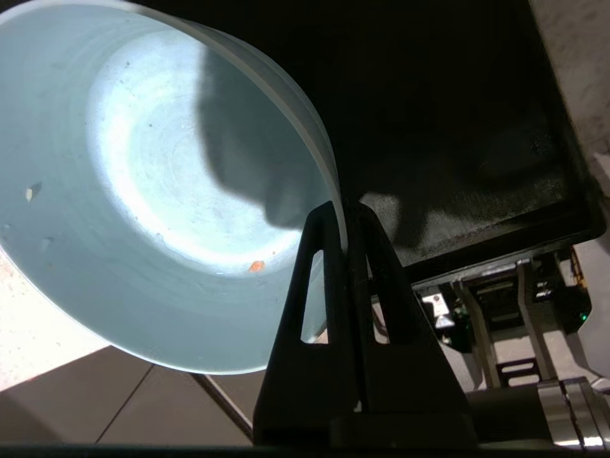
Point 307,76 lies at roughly 16.8 centimetres from the camera.
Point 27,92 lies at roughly 13.0 centimetres from the camera.
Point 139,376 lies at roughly 81.7 centimetres from the camera.
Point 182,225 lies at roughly 18.3 centimetres from the camera.
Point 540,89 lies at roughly 14.7 centimetres from the camera.
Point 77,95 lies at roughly 14.4 centimetres from the camera.
